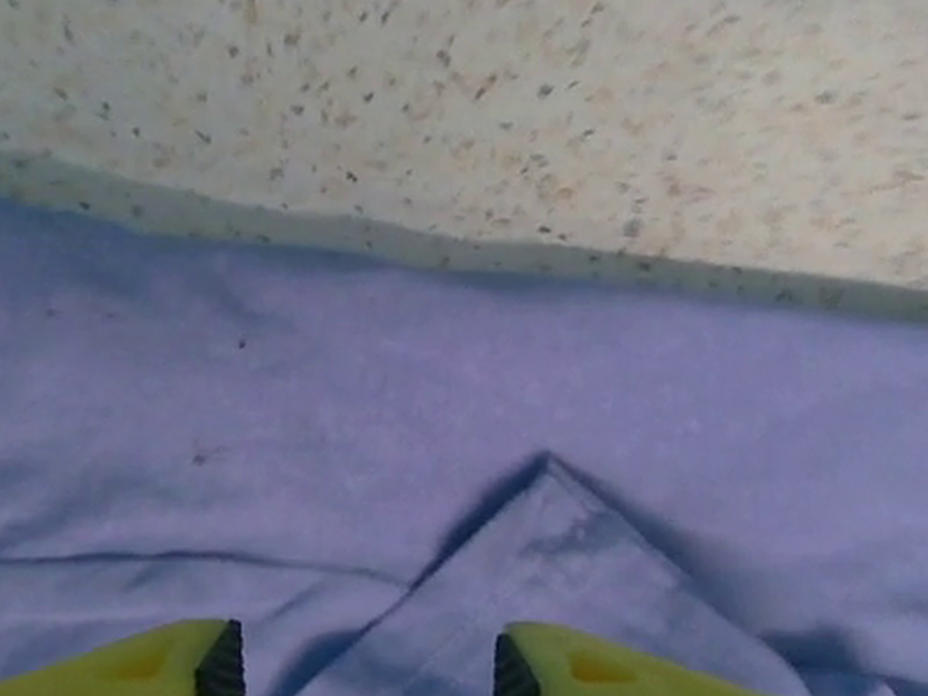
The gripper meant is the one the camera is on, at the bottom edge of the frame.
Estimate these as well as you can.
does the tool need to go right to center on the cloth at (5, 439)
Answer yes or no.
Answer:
No
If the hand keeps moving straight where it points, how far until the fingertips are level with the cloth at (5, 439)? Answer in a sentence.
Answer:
The forward offset of the cloth at (5, 439) from the gripper's fingertips along the approach axis is 3.4 inches.
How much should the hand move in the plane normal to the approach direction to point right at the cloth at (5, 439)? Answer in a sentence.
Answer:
The alignment correction needed for the cloth at (5, 439) in the end effector's frame is 2.9 inches to the left and 1.2 inches down.
